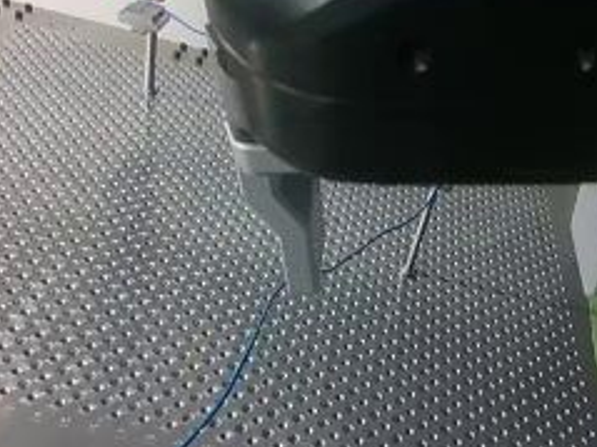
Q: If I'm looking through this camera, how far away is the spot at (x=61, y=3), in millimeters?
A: It's about 1584 millimeters away.
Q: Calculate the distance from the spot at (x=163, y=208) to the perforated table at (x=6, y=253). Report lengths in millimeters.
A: About 154 millimeters apart.
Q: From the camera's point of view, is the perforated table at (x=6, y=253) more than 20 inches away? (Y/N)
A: Y
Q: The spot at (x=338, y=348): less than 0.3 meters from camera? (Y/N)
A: N
